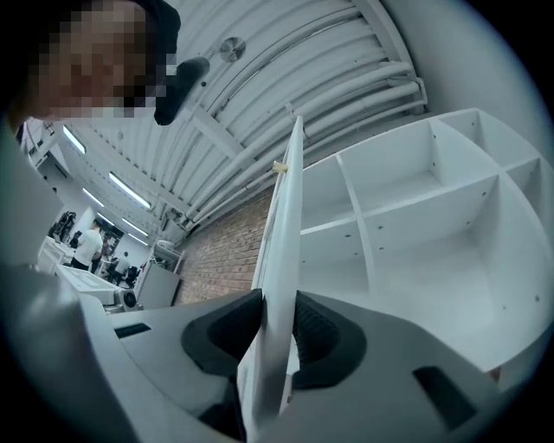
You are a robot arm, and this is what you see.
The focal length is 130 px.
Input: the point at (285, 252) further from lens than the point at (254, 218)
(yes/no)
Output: no
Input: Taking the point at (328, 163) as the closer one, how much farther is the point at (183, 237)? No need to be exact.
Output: about 262 cm
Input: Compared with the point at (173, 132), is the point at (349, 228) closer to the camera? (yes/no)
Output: yes
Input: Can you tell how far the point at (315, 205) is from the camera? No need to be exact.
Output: about 67 cm
